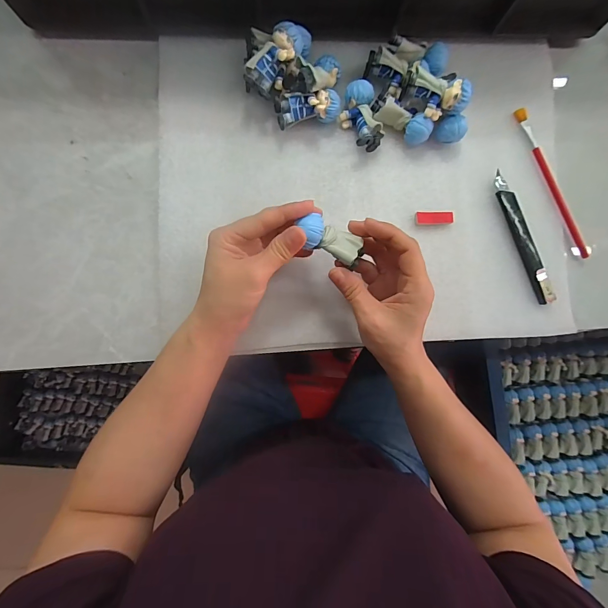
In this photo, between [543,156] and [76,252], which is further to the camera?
[543,156]

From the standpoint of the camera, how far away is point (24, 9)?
318 millimetres

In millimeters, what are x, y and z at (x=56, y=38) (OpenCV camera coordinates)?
(-246, -264, 333)

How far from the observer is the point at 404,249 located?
25.8 centimetres

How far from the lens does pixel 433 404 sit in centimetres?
29.2

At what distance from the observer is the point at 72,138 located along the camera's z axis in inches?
12.63

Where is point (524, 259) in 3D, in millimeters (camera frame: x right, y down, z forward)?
(223, -45, 340)

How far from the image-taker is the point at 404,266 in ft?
0.859

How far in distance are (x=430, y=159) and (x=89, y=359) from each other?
38.6 cm

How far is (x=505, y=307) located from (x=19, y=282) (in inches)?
18.33

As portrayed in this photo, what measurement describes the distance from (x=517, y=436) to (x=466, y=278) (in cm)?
41.6

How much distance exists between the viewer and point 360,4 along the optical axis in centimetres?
31.4

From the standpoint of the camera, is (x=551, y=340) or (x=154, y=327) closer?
(x=154, y=327)

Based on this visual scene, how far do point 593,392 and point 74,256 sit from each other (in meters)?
0.819

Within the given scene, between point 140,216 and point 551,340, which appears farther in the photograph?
point 551,340

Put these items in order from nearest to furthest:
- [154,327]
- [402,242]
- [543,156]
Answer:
[402,242], [154,327], [543,156]

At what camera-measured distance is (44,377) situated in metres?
0.951

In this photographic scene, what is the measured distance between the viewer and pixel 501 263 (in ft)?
1.116

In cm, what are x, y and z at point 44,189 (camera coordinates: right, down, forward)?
(-24.4, -10.7, 31.4)

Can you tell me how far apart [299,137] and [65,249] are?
0.248m

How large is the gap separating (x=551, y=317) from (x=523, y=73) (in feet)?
0.852

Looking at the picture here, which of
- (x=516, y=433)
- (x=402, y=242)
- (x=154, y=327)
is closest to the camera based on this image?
(x=402, y=242)

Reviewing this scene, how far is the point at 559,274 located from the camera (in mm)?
349
